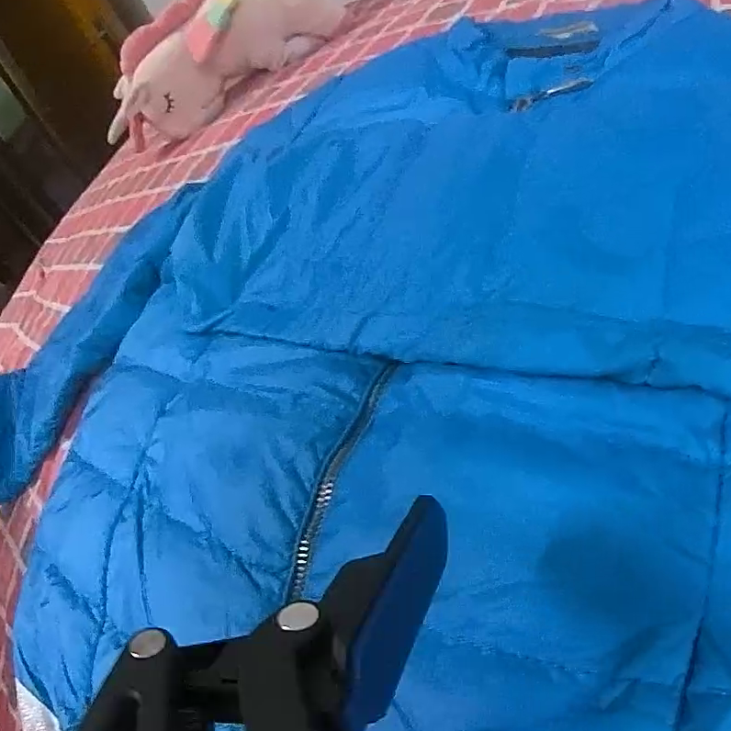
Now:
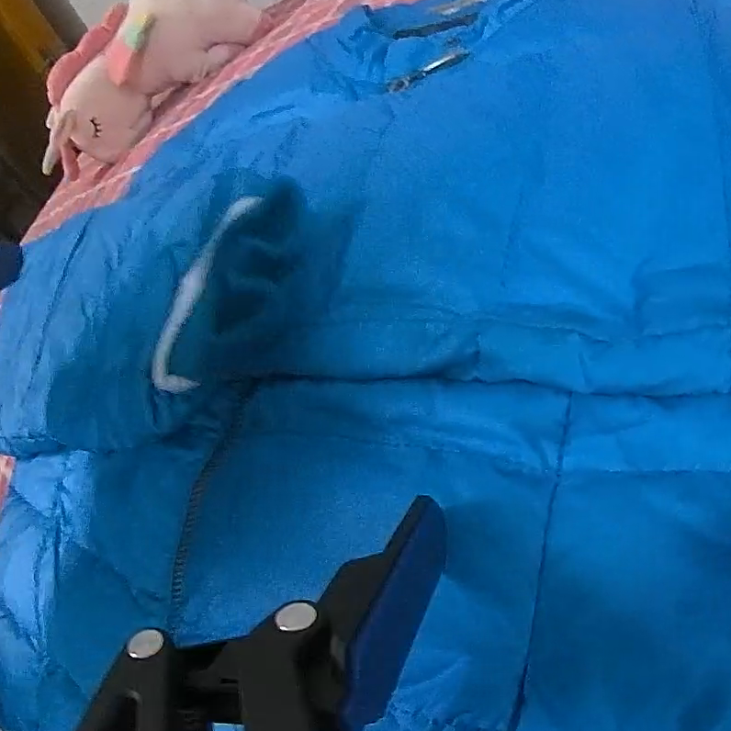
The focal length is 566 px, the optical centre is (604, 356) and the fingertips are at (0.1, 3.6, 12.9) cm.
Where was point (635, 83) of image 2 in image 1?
out of view
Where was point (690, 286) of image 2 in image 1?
out of view
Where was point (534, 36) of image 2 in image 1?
[655, 74]
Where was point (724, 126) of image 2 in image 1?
out of view
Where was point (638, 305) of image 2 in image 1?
out of view
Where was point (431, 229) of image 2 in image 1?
[582, 242]
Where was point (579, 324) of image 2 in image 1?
out of view
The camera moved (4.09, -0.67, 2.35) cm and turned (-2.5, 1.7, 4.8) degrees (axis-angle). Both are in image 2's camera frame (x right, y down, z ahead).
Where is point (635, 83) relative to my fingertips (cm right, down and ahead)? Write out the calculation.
Same point in image 1: out of view, so can't triangulate
Depth ≈ 20.5 cm
Right of the camera ≈ 1.2 cm
Down from the camera ≈ -10.8 cm
From the fingertips = (right, down, depth) - fingertips = (1.2, -10.8, 20.5) - (0.1, 3.6, 12.9) = (1.1, -14.4, 7.6) cm
Between the fingers? no
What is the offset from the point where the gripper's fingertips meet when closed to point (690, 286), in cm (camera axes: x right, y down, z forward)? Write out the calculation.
Same point in image 1: out of view, so can't triangulate
Depth ≈ 14.8 cm
Right of the camera = (x - centre x) * depth / focal length = (690 - 604) * 14.8 / 566 = 2.2 cm
Down from the camera = (y - centre y) * depth / focal length = (286 - 356) * 14.8 / 566 = -1.8 cm
From the fingertips = (right, down, depth) - fingertips = (2.2, -1.8, 14.8) - (0.1, 3.6, 12.9) = (2.1, -5.4, 1.9) cm
Between the fingers? no
